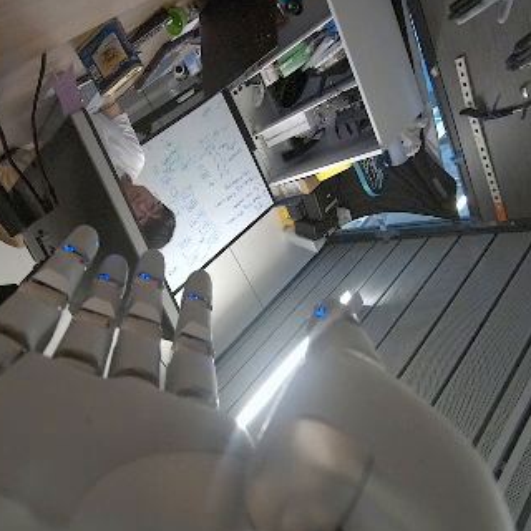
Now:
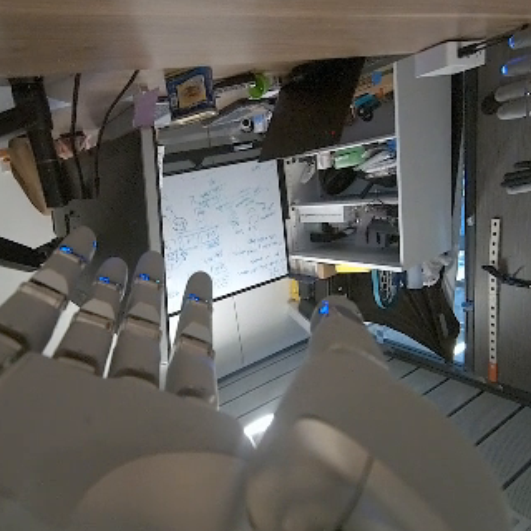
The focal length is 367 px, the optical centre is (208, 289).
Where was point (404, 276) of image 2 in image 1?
[386, 156]
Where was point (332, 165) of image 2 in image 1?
[279, 75]
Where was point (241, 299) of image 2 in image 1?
[238, 247]
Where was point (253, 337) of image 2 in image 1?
[261, 278]
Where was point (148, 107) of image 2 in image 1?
[71, 91]
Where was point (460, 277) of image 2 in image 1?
[441, 134]
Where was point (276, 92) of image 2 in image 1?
[196, 20]
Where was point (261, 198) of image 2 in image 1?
[222, 140]
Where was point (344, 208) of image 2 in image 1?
[305, 114]
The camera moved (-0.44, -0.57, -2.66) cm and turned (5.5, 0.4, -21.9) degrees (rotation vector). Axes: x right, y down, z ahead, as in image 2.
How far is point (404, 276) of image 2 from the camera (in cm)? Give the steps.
Same point in image 1: (386, 156)
Lens distortion: small, but non-square pixels can throw off triangulation
Estimated depth ≈ 244.0 cm
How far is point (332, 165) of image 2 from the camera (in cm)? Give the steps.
Same point in image 1: (279, 75)
Lens distortion: small, but non-square pixels can throw off triangulation
Estimated depth ≈ 233.7 cm
